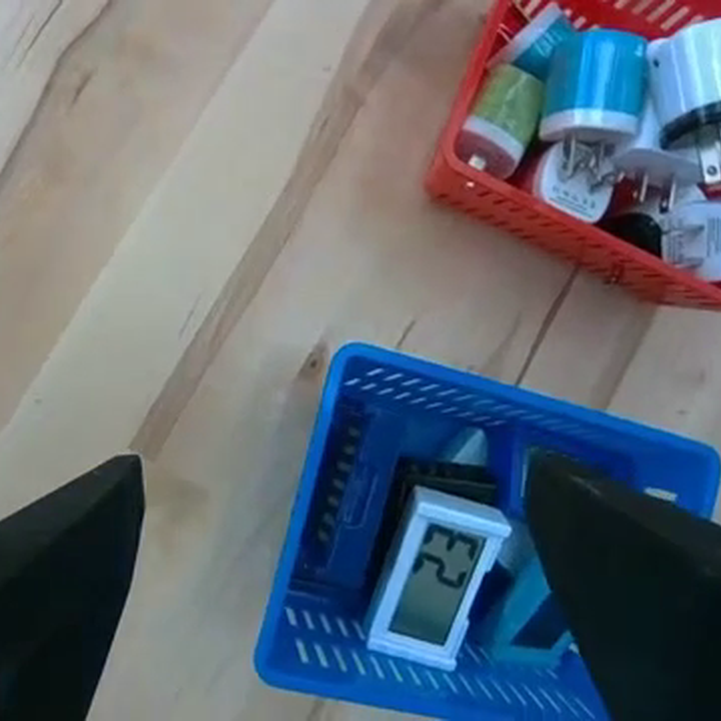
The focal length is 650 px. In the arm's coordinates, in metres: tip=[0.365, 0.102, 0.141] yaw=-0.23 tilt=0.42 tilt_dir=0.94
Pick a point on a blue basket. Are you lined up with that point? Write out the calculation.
Blue basket: pixel (339, 481)
Spot straight below the gripper: (240, 428)
Error right in the image: about 0.028 m
Error up in the image: about -0.016 m
Image right, in the arm's axes = (cos(yaw), sin(yaw)) = (cos(-0.23), sin(-0.23)) = (0.974, -0.228)
Image up, in the arm's axes = (-sin(yaw), cos(yaw)) = (0.228, 0.974)
Move = error right * image right + error up * image up = 0.028 * (0.974, -0.228) + (-0.016) * (0.228, 0.974) = (0.024, -0.022) m
Goal = tip + move = (0.365, 0.102) + (0.024, -0.022) = (0.389, 0.080) m
Distance to move = sqrt(0.024^2 + (-0.022)^2) = 0.033 m
Lined up (within 0.02 m)? 0.033 >= 0.02, so no
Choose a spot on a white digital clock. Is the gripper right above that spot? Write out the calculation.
White digital clock: pixel (439, 581)
Spot straight below the gripper: (240, 428)
Error right in the image: about 0.068 m
Error up in the image: about -0.055 m
Image right, in the arm's axes = (cos(yaw), sin(yaw)) = (cos(-0.23), sin(-0.23)) = (0.974, -0.228)
Image up, in the arm's axes = (-sin(yaw), cos(yaw)) = (0.228, 0.974)
Move = error right * image right + error up * image up = 0.068 * (0.974, -0.228) + (-0.055) * (0.228, 0.974) = (0.054, -0.069) m
Goal = tip + move = (0.365, 0.102) + (0.054, -0.069) = (0.419, 0.033) m
Distance to move = sqrt(0.054^2 + (-0.069)^2) = 0.088 m
Lined up (within 0.02 m)? 0.088 >= 0.02, so no
